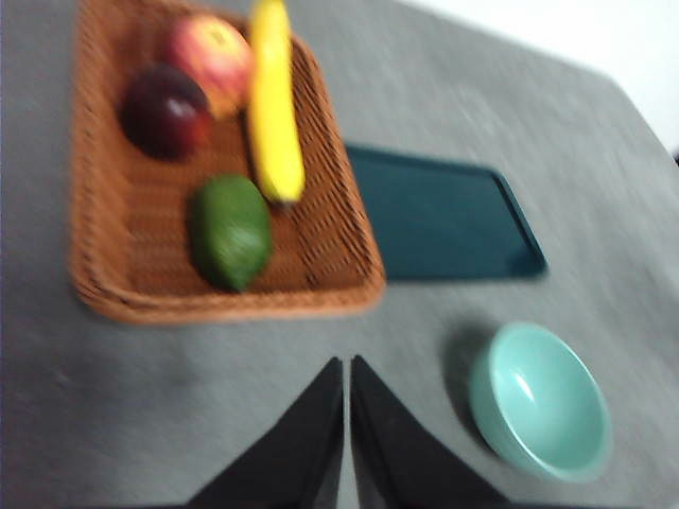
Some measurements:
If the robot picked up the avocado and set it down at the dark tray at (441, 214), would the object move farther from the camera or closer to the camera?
farther
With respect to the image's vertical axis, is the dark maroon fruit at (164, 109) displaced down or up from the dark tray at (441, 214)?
up
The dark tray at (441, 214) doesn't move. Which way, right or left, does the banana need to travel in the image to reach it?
right
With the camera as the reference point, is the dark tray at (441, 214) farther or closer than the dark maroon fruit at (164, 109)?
farther
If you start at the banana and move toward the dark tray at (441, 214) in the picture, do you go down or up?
down
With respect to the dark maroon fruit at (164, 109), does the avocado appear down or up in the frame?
down
